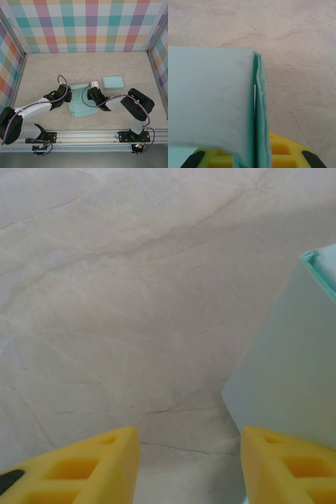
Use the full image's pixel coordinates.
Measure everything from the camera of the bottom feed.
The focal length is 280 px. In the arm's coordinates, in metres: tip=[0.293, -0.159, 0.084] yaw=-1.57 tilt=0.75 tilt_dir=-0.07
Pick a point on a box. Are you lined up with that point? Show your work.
Box: at (332, 357)
Spot straight below the gripper: (182, 432)
Gap right in the image ≈ 0.032 m
Gap up in the image ≈ 0.021 m
Image right, in the arm's axes = (cos(yaw), sin(yaw)) = (cos(-1.57), sin(-1.57)) = (0.001, -1.000)
Image up, in the arm's axes = (-sin(yaw), cos(yaw)) = (1.000, 0.001)
Move = gap right × image right + gap up × image up = 0.032 × (0.001, -1.000) + 0.021 × (1.000, 0.001) = (0.021, -0.032) m
Goal = tip + move = (0.293, -0.159) + (0.021, -0.032) = (0.314, -0.191) m
Distance to move = √(0.021² + (-0.032)²) = 0.038 m
Lined up (within 0.02 m)? 0.038 ≥ 0.02, so no
